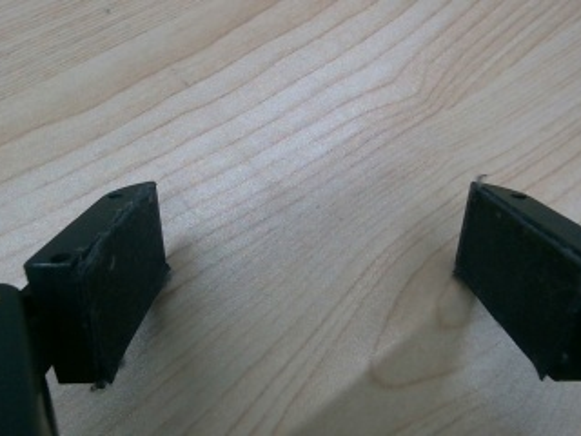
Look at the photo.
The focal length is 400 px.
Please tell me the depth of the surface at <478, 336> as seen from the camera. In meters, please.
approx. 0.102 metres
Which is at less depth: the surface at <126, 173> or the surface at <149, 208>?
the surface at <149, 208>
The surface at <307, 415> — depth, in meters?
approx. 0.094 metres
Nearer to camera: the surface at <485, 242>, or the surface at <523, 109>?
the surface at <485, 242>
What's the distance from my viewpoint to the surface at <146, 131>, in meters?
approx. 0.122 metres
